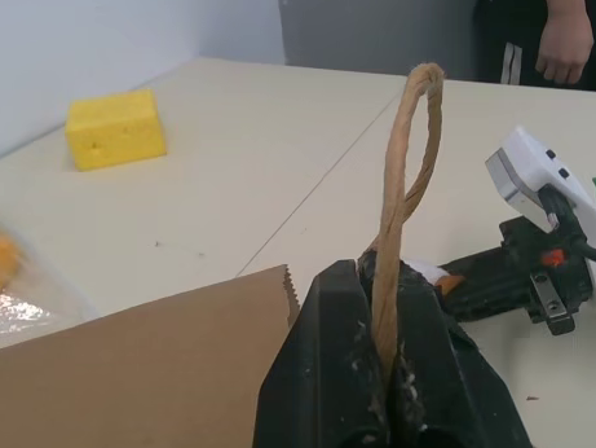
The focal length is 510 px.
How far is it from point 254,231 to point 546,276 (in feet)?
0.81

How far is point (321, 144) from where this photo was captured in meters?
0.56

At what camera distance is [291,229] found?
436mm

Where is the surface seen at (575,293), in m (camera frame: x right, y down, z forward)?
(0.144, 0.036, 0.256)

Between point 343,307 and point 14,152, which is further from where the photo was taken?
point 14,152

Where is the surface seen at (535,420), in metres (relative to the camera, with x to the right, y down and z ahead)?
(0.127, 0.105, 0.263)

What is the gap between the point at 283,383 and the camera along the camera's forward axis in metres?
0.06

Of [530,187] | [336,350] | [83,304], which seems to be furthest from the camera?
[83,304]

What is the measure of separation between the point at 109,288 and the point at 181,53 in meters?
0.54

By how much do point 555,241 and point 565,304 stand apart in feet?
0.12

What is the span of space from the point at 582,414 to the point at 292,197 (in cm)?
29.6

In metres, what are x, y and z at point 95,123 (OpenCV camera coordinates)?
(-0.213, -0.105, 0.547)

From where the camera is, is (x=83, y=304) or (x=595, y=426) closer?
(x=595, y=426)

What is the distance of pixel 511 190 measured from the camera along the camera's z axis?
24.4 centimetres

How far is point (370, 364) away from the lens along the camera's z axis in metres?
0.06

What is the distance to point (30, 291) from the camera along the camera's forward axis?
387mm

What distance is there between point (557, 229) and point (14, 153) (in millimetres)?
605

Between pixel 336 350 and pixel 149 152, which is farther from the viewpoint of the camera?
pixel 149 152

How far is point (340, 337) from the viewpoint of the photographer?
0.07 metres

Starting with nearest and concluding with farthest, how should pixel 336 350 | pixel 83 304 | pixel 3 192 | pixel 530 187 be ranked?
pixel 336 350, pixel 530 187, pixel 83 304, pixel 3 192

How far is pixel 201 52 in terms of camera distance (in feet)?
2.83

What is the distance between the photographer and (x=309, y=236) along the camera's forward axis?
42.6cm

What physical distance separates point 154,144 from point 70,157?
108 mm
